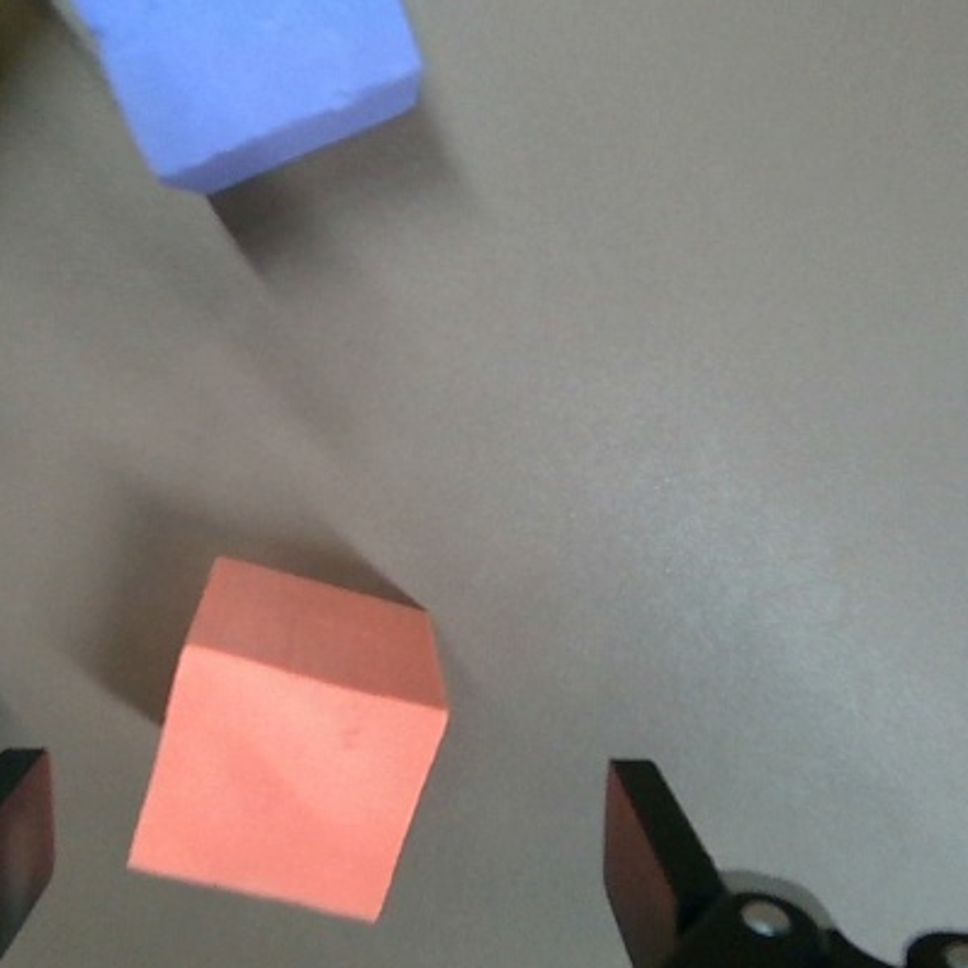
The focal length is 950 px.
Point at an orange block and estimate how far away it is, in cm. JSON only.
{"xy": [310, 694], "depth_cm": 21.4}
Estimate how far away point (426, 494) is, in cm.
26.5
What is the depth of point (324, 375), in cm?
25.7
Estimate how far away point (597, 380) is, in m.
0.259
